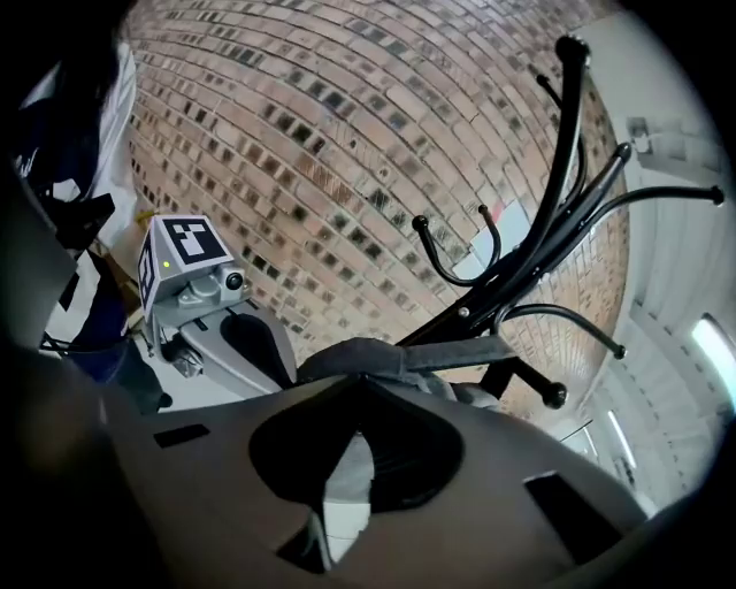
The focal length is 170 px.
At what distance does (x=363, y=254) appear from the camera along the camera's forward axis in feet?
1.72

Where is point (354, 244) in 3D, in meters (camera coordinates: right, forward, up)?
(-0.030, 0.509, 0.140)

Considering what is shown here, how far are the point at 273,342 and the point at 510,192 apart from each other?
0.66m

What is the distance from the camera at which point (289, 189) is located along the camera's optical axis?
0.43m

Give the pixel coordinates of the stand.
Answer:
(541,229)

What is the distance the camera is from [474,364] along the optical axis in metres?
0.12

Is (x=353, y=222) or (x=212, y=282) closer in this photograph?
(x=212, y=282)

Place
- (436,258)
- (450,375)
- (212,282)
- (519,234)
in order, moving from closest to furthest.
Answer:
1. (212,282)
2. (436,258)
3. (519,234)
4. (450,375)

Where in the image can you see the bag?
[378,354]

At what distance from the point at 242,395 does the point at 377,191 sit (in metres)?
0.49

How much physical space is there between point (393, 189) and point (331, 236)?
0.22 m

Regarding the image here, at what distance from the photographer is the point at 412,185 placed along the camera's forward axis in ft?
1.35

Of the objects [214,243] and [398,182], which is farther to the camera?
[398,182]

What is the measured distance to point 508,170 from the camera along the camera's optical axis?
35.1cm

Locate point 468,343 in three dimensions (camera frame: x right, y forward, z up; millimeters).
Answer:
(94, 140, -48)

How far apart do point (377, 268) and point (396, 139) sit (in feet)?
1.21

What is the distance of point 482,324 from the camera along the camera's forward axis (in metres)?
0.18

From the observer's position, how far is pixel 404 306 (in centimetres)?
62.0

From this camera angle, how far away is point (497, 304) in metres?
0.17
